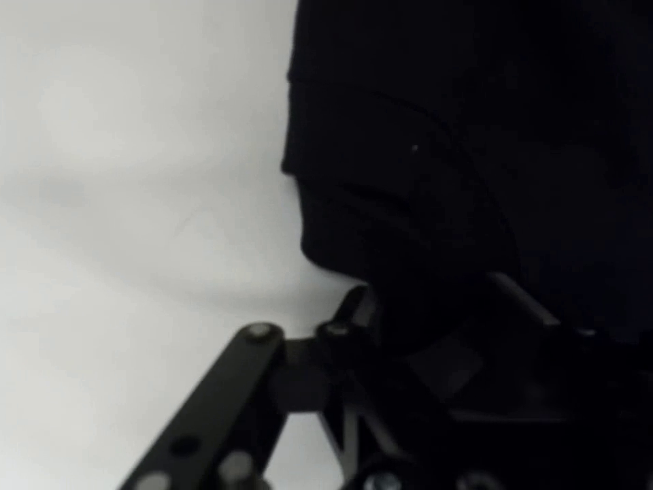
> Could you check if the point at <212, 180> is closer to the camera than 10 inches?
Yes
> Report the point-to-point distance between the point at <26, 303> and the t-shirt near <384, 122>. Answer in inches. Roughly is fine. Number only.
5
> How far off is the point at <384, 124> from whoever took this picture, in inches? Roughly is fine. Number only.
6
